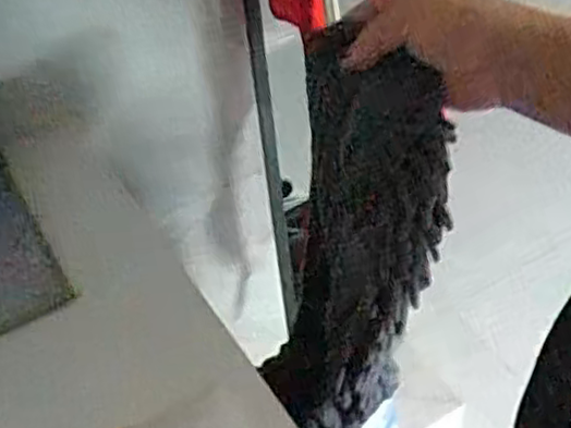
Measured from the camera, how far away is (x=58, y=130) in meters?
0.590

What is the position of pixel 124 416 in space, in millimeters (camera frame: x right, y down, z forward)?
(-83, 104, 399)

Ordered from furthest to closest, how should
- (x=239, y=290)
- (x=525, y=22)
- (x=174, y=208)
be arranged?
(x=239, y=290) → (x=174, y=208) → (x=525, y=22)

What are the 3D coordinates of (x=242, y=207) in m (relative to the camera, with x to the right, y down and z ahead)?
(-0.041, -0.006, 0.740)

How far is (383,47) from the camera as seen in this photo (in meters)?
0.411

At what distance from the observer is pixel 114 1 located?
586 millimetres

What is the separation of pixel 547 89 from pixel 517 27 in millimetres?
38

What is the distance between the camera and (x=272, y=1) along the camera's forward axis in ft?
1.960

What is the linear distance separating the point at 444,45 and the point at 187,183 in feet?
1.111

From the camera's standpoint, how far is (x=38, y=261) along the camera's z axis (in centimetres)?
46.2

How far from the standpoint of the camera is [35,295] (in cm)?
45.9

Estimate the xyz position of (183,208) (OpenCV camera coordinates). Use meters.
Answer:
(-0.093, -0.005, 0.705)

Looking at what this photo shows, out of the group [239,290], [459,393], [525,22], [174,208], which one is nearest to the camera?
[525,22]

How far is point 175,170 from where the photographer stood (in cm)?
68.1

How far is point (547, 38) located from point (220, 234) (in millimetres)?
418

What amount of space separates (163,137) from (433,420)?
894 millimetres

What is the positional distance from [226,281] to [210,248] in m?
0.048

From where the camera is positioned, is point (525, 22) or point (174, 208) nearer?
point (525, 22)

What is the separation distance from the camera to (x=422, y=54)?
41.3 centimetres

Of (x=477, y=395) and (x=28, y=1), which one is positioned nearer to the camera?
(x=28, y=1)

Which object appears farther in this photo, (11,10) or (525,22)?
(11,10)

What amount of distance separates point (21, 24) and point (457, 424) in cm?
107.2

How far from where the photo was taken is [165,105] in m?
0.677
